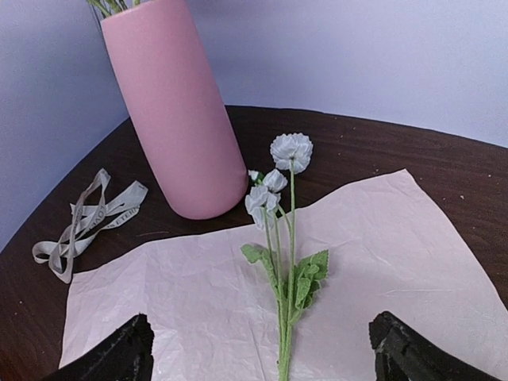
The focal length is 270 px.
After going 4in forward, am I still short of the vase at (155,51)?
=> Yes
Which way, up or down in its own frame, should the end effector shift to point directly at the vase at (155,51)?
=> Up
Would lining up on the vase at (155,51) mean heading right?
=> No
